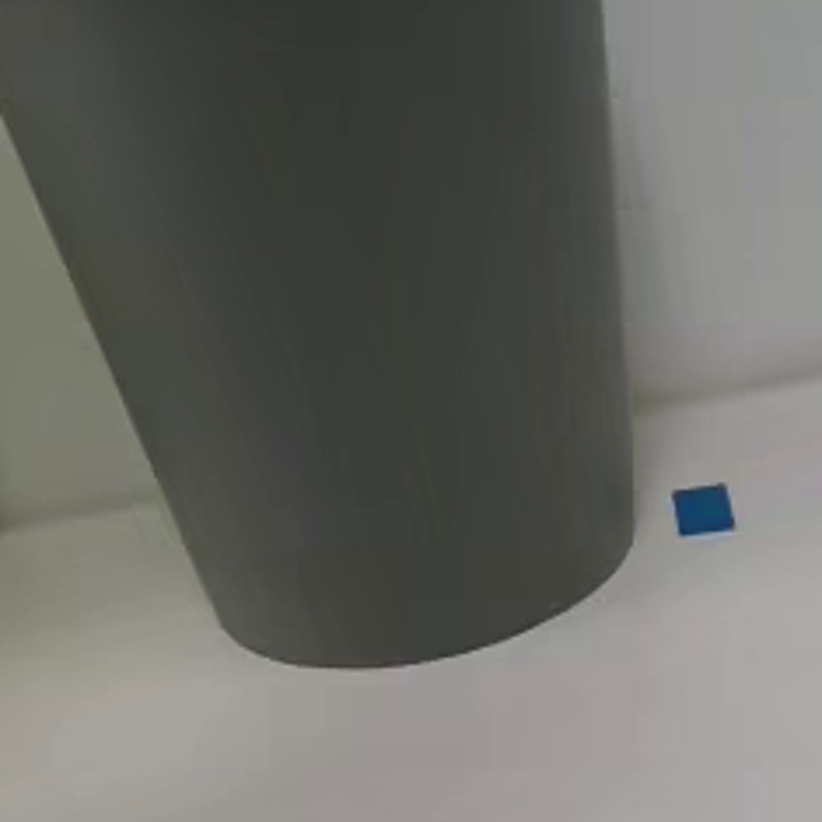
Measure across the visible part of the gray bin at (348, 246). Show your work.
Real span ≈ 16.3 cm
Edge pixels: (107, 355), (610, 206)
Span in the image = √((610 - 107)² + (355 - 206)²) = 525 px
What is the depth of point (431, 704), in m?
0.420
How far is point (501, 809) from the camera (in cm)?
36.5
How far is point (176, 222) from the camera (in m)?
0.388
